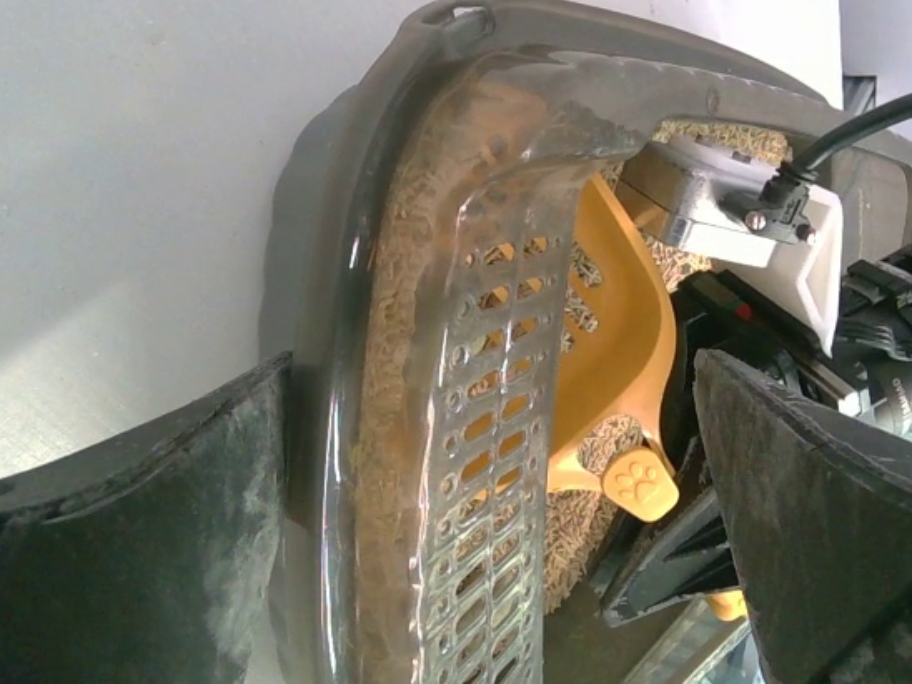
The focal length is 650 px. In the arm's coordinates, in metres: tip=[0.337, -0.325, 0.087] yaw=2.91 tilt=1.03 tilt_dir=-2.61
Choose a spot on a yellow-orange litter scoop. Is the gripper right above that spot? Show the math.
Yellow-orange litter scoop: pixel (614, 366)
Spot straight below the gripper: (493, 364)
Error right in the image ≈ 0.061 m
Error up in the image ≈ -0.020 m
Image right, in the arm's axes = (cos(yaw), sin(yaw)) = (cos(2.91), sin(2.91)) = (-0.973, 0.230)
Image up, in the arm's axes = (-sin(yaw), cos(yaw)) = (-0.230, -0.973)
Move = error right × image right + error up × image up = 0.061 × (-0.973, 0.230) + (-0.020) × (-0.230, -0.973) = (-0.055, 0.033) m
Target = tip + move = (0.337, -0.325) + (-0.055, 0.033) = (0.282, -0.292) m
Length of the move = √((-0.055)² + 0.033²) = 0.064 m
Lined up (within 0.02 m)? 0.064 ≥ 0.02, so no
